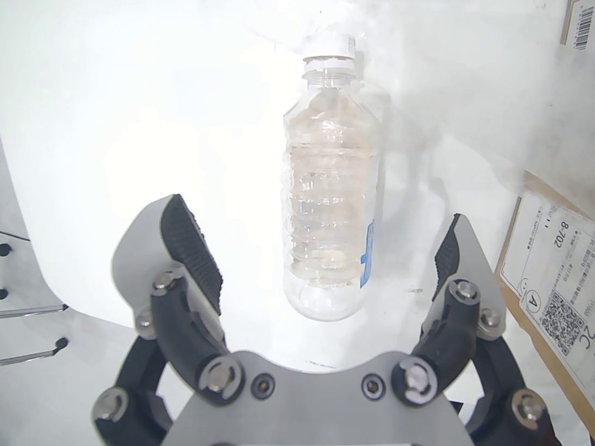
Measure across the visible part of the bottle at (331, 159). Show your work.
Physical size ≈ 17.4 cm
Edges: (331, 34), (331, 320)
Size in pixels = 320 - 34 = 286 px
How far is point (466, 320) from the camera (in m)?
0.077
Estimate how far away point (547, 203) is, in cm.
16.2
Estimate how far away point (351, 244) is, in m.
0.165
